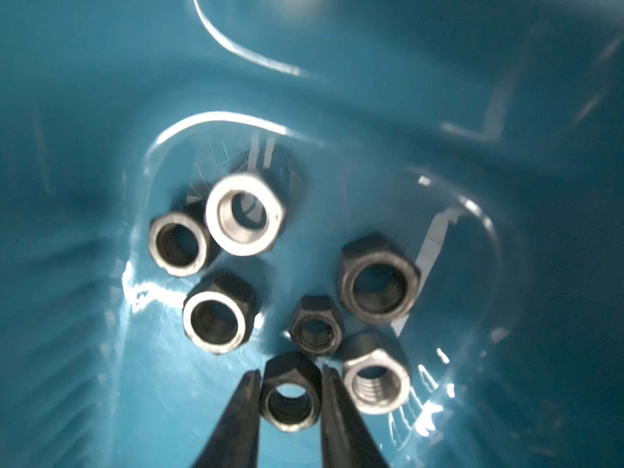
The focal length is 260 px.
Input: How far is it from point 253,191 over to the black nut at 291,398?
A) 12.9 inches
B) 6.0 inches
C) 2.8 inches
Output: C)
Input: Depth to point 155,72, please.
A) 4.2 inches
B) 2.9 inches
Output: B)
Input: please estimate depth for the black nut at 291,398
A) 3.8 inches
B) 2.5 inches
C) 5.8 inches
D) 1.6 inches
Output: A)
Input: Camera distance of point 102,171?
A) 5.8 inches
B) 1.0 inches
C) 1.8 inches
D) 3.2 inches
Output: D)
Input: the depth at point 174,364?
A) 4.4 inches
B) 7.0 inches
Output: A)
